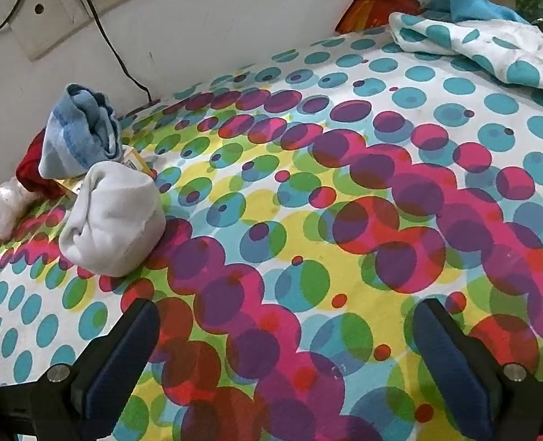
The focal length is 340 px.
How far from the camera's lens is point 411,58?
0.234 metres

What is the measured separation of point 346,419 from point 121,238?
13.6 cm

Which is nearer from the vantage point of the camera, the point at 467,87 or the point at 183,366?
the point at 183,366

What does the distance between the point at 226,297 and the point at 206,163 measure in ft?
0.350

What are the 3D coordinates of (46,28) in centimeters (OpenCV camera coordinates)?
(-22.6, -18.6, 23.9)

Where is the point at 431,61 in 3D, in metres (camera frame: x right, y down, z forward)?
(0.126, -0.126, 0.224)

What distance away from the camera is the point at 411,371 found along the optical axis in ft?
0.346

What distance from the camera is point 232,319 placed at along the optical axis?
0.145 meters

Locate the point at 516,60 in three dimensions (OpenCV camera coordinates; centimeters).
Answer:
(16.0, -10.4, 15.9)

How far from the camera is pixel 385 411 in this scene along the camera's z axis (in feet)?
0.327

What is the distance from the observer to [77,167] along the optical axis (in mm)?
206

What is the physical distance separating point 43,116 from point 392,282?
38.9 cm

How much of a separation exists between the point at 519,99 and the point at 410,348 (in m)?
0.179

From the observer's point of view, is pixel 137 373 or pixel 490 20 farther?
pixel 490 20

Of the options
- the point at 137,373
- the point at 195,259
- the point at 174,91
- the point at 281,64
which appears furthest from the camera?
the point at 174,91

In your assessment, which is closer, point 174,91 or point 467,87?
point 467,87

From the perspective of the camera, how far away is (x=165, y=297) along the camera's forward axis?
0.542 ft

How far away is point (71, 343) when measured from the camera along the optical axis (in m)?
0.165

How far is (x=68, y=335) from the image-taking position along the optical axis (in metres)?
0.170

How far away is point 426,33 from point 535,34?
0.308 feet

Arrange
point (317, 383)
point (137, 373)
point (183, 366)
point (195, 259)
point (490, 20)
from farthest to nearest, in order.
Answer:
1. point (490, 20)
2. point (195, 259)
3. point (183, 366)
4. point (317, 383)
5. point (137, 373)

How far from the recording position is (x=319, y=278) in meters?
0.144
